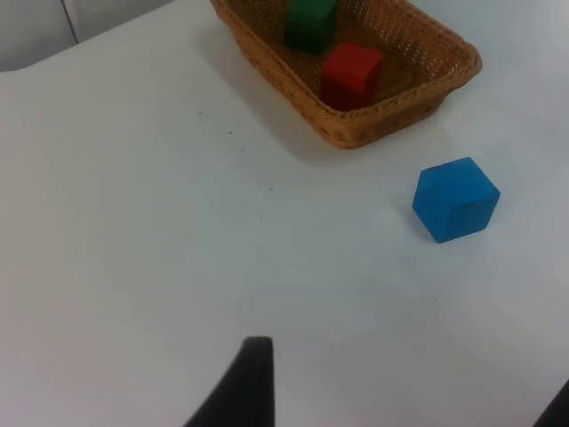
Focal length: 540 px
Looking at the picture, what's the actual width of the blue cube seen at x=455, y=199?
Probably around 0.076 m.
I need to know which is nearer the camera, the blue cube seen at x=455, y=199 or the red cube seen at x=351, y=75.
It looks like the blue cube is nearer.
distance from camera to the green cube seen at x=309, y=22?
It's 0.632 m away.
